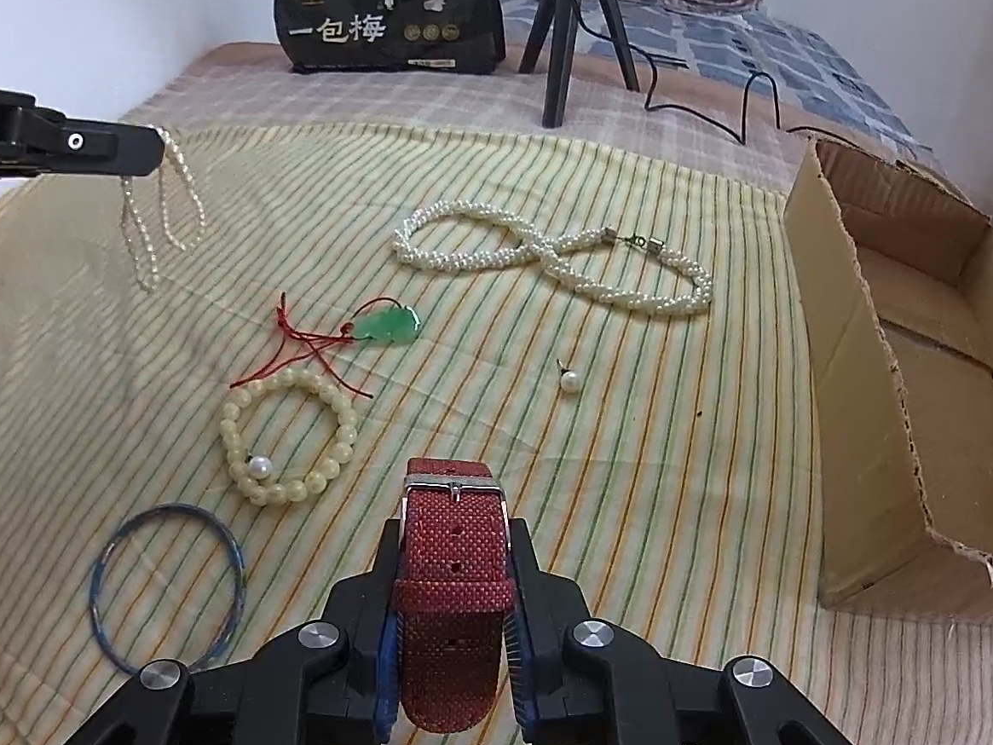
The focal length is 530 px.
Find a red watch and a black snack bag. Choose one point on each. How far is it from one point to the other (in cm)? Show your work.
Red watch: pixel (453, 588), depth ≈ 8.8 cm
Black snack bag: pixel (391, 3), depth ≈ 40.2 cm
Gap in the image plane ≈ 42.3 cm
Depth gap = 40.2 - 8.8 = 31.4 cm
Straight-line distance = √(gap in the image plane² + depth gap²) = √(42.3² + 31.4²) = 52.7 cm
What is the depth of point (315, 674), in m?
0.069
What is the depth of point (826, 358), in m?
0.186
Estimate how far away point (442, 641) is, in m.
0.086
